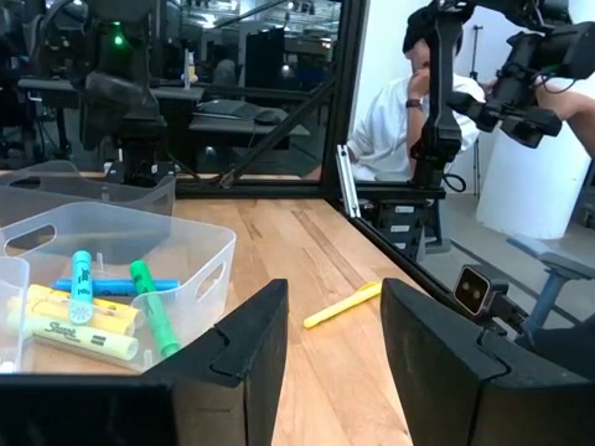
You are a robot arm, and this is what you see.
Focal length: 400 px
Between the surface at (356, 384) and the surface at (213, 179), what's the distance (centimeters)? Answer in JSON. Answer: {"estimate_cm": 55.5}
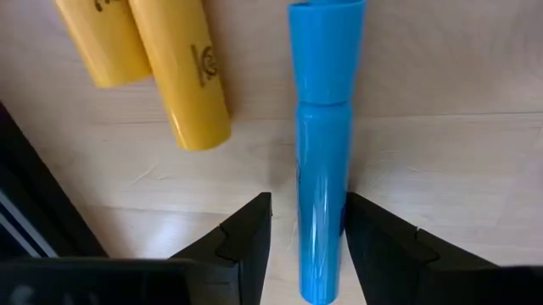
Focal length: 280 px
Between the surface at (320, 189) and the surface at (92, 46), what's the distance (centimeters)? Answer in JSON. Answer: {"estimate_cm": 7.7}
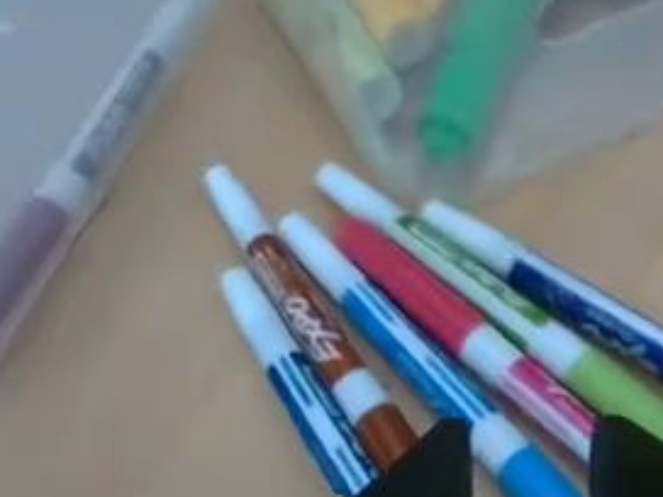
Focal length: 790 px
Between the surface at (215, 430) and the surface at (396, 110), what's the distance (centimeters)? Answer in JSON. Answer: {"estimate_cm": 10.0}
